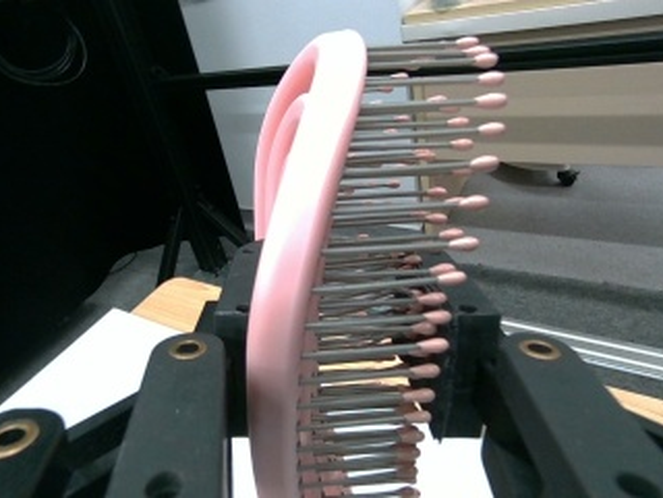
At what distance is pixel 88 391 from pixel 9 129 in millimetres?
1054

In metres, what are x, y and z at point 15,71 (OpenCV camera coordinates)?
(-0.845, -0.474, 1.137)

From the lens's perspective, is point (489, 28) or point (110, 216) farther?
point (110, 216)

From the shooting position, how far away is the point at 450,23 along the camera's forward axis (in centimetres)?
108.9

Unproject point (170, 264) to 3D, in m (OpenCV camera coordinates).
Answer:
(-0.582, 0.056, 1.589)

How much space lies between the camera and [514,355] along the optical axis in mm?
72

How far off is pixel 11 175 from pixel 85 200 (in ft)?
0.817

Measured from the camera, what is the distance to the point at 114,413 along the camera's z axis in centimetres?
6.6

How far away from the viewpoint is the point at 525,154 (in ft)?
4.295

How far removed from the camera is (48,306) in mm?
1390

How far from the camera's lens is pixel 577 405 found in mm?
62

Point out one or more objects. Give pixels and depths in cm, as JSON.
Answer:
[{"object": "brush", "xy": [303, 272], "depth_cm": 6.7}]

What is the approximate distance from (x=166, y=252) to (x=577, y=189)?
1529 mm

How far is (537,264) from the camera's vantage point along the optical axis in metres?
1.453

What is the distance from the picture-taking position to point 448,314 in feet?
0.266

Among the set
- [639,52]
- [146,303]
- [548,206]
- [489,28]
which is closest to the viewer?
[146,303]

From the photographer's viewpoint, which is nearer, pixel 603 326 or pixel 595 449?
pixel 595 449

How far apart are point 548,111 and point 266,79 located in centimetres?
73.9
